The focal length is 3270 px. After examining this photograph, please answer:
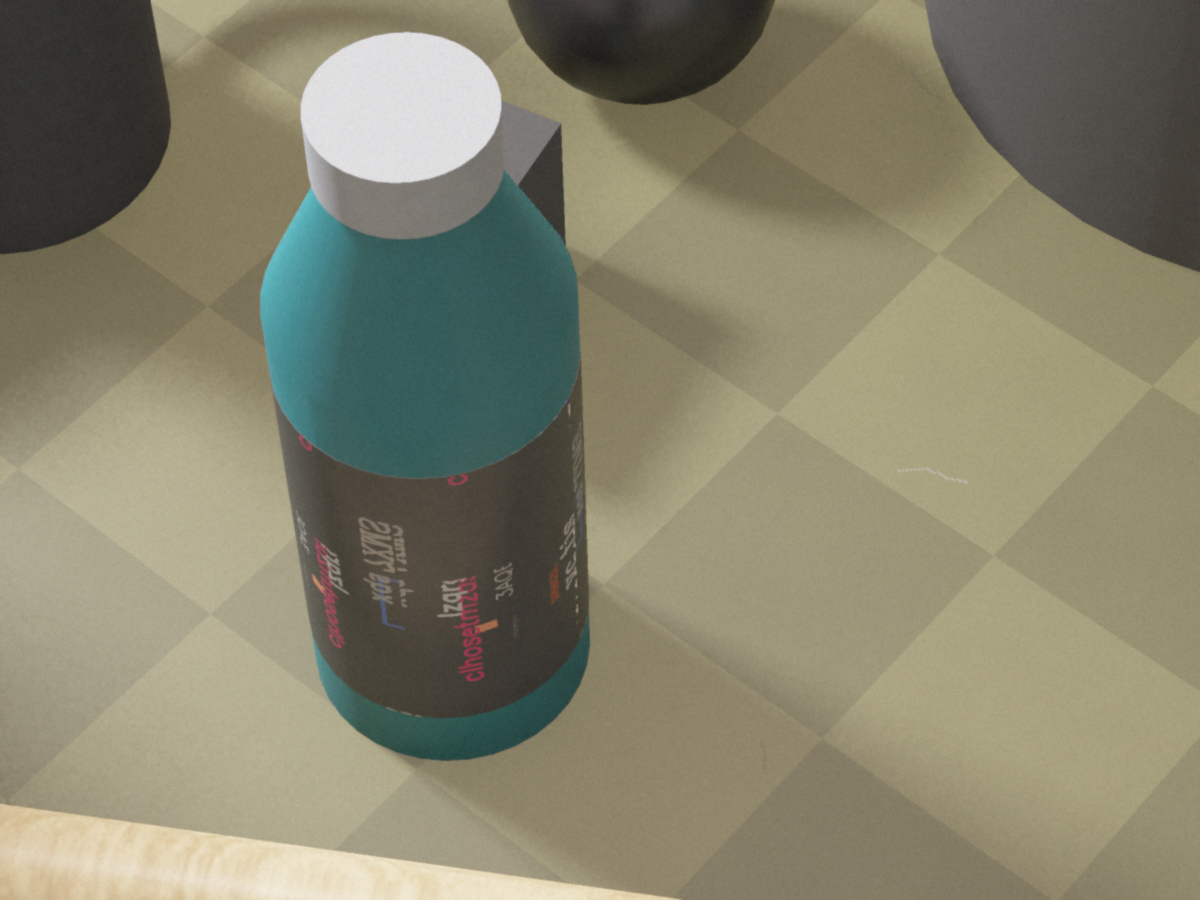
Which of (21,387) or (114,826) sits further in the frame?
(21,387)

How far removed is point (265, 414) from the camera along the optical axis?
64.1 cm

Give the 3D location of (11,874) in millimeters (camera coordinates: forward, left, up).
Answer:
(554, 100, -72)

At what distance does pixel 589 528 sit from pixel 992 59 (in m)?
0.129

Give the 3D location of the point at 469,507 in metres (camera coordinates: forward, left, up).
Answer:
(0.531, 0.021, -0.009)

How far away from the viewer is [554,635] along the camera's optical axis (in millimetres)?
577

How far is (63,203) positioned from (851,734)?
19.5 centimetres

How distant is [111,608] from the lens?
2.017ft

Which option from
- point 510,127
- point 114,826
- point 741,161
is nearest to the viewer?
point 114,826

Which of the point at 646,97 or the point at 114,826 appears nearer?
the point at 114,826

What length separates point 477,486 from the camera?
1.730 ft

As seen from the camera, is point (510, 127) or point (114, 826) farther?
point (510, 127)

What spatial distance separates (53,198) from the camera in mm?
656

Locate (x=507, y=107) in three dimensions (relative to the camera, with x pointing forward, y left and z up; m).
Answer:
(0.637, 0.018, 0.067)

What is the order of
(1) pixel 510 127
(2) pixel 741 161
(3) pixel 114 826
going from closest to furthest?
(3) pixel 114 826 < (1) pixel 510 127 < (2) pixel 741 161

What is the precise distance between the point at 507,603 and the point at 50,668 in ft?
0.330

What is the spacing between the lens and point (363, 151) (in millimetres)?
484

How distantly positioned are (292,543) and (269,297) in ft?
0.364

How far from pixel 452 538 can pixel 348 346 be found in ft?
0.150

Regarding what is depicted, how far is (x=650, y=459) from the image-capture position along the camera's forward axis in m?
0.633

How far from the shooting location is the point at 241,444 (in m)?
0.637

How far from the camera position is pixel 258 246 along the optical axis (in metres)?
0.666
